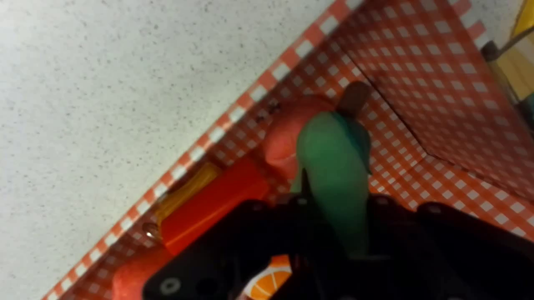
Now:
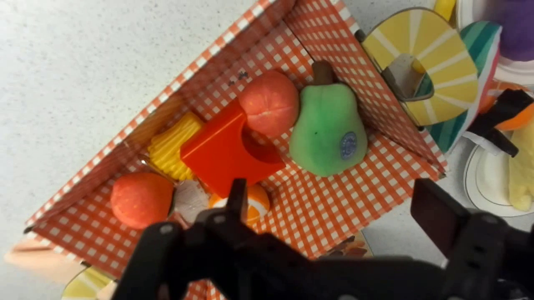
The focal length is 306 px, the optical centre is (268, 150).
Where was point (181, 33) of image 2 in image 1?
[191, 61]
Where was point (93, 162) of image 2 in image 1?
[79, 271]
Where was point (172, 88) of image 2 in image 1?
[191, 157]
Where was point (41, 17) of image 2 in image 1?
[1, 55]
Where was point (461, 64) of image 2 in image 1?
out of view
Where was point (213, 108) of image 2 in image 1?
[237, 152]
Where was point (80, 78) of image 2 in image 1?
[63, 129]
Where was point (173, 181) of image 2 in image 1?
hidden
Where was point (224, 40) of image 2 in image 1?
[273, 76]
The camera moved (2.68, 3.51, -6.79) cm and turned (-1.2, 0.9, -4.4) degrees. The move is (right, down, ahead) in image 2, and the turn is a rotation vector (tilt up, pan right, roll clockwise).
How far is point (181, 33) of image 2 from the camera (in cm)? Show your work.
Same point in image 1: (191, 61)
Lens distortion: small
Corrected for the turn = (191, 61) rotated by (1.2, -0.9, 4.4) degrees = (193, 48)
Shift in y = 48 - 33 = 15 px
Pixels from centre = 48 - 150 = -102 px
Depth = (focal length · move down - pixels from centre · move ahead) / shift = (306 · 3.51 - (-102) · (-6.79)) / 15 = (1074.06 - 692.58) / 15 = 381.48 / 15 = 25.4 cm
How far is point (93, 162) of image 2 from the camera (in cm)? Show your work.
Same point in image 1: (79, 271)
Lens distortion: small
Corrected for the turn = (79, 271) rotated by (1.2, -0.9, 4.4) degrees = (65, 250)
Shift in y = 250 - 162 = 88 px
Pixels from centre = 250 - 150 = 100 px
Depth = (focal length · move down - pixels from centre · move ahead) / shift = (306 · 3.51 - 100 · (-6.79)) / 88 = (1074.06 - (-679)) / 88 = 1753.06 / 88 = 19.9 cm
